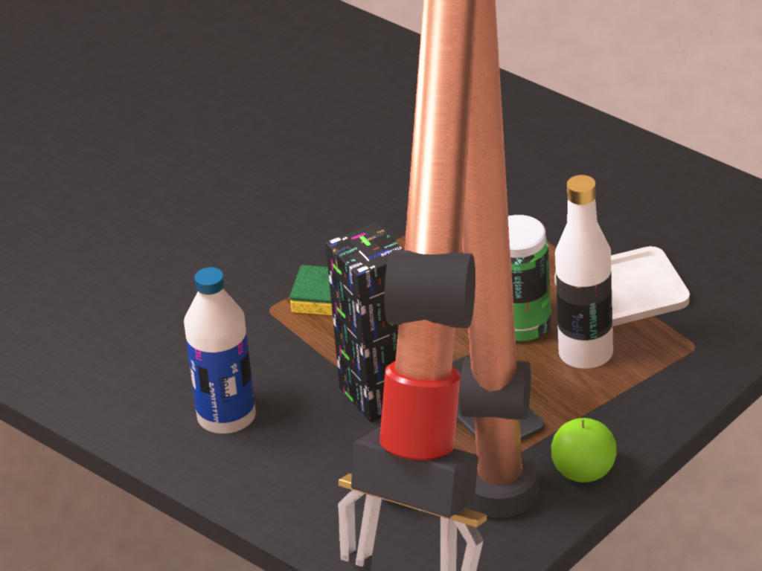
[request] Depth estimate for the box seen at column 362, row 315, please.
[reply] around 3.17 metres
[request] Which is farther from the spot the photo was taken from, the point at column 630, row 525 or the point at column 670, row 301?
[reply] the point at column 630, row 525
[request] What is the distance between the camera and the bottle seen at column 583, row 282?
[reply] around 3.24 metres
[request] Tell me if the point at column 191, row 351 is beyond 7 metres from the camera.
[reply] nope
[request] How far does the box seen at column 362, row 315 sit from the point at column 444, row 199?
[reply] around 0.74 metres
